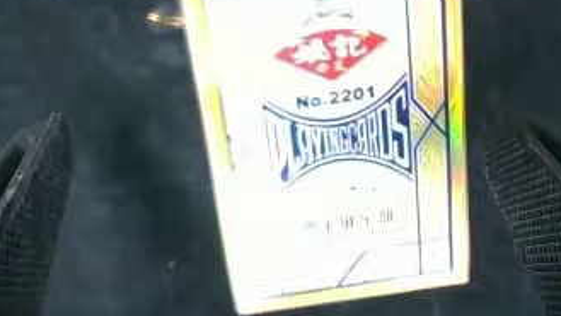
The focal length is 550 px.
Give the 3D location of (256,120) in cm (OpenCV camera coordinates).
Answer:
(-0.6, -0.9, 12.7)

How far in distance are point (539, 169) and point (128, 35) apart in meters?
0.096

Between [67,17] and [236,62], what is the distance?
0.046 meters

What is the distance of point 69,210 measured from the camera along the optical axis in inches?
5.85

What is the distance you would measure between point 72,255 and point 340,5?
100 mm

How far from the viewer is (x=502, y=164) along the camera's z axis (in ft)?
0.380

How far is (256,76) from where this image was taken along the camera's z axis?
0.406 ft

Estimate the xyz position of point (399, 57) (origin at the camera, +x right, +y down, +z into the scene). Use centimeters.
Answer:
(2.6, -2.3, 12.6)

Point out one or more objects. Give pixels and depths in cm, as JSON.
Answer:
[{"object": "playing-card box", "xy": [329, 94], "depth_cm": 12.7}]

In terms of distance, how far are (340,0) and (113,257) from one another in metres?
0.094

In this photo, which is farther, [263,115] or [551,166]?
[263,115]

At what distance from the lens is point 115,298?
159 millimetres

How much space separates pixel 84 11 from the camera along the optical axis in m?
0.131

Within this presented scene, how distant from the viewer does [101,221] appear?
151 millimetres

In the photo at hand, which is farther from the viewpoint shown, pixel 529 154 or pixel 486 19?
pixel 486 19

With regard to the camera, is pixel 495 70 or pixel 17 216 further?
pixel 495 70

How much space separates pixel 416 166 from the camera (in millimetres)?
136

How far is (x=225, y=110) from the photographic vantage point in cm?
12.5
